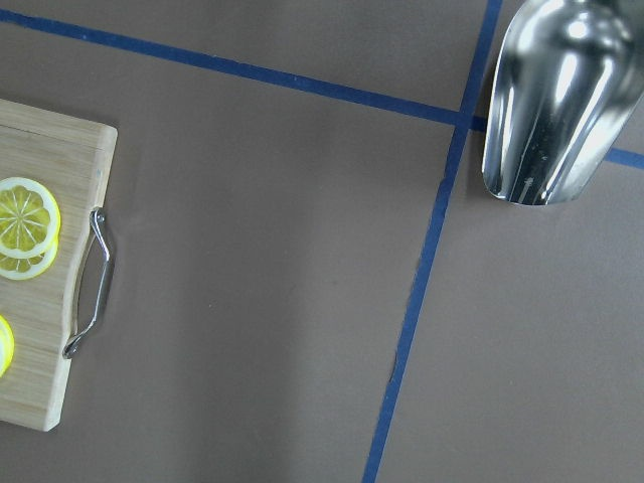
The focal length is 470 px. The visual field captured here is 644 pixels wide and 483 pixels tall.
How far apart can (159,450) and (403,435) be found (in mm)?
194

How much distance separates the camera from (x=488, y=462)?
1.178 feet

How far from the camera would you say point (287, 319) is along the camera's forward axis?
0.359m

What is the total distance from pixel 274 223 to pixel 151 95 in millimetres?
134

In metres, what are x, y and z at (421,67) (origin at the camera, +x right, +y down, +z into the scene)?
(0.071, -0.125, 0.338)

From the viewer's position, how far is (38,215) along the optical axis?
1.112 feet

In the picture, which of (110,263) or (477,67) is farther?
(110,263)

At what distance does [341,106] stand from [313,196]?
0.070 meters

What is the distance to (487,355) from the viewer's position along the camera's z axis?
35.3 cm

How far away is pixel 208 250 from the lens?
0.358 m

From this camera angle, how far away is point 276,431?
14.42 inches

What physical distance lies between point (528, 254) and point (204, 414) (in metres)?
0.278

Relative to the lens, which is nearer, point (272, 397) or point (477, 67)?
point (477, 67)

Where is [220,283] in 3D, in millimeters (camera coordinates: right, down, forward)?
(-79, 33, 359)

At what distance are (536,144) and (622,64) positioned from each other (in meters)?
0.070

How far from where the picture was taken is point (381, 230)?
1.147 feet

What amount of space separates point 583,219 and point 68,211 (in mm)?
378

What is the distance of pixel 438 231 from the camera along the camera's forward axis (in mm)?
347

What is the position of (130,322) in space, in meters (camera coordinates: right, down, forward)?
(-0.151, 0.065, 0.365)

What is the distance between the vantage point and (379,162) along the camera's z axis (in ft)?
1.133
